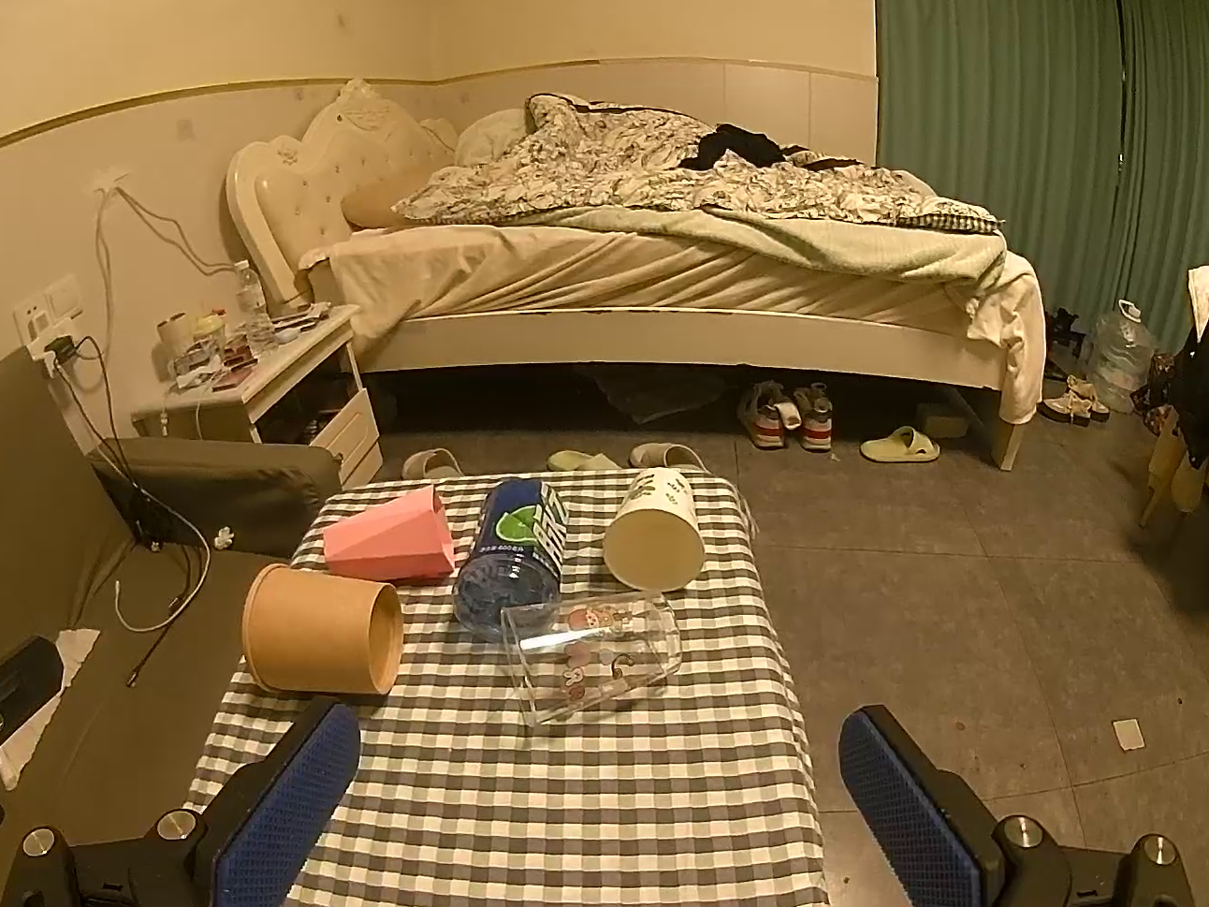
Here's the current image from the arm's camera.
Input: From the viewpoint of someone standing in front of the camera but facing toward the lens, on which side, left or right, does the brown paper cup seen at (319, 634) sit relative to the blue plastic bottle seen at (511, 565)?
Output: right
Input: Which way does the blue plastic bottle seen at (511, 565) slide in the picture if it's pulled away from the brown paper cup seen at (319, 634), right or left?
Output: right
